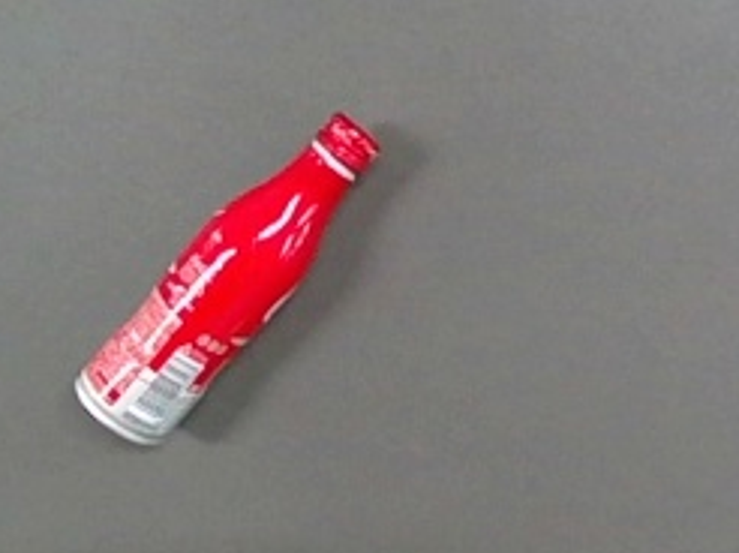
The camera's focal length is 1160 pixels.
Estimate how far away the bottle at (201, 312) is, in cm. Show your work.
True size ≈ 18.3 cm
Opposite edges: (106, 423), (360, 130)
Apparent size = √((360 − 106)² + (423 − 130)²) = 388 px
Distance from the camera = focal length × true size ÷ apparent size = 1160 × 18.3 ÷ 388 = 54.7 cm
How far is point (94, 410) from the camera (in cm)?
54.6
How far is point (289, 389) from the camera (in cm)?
59.6
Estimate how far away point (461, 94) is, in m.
0.58
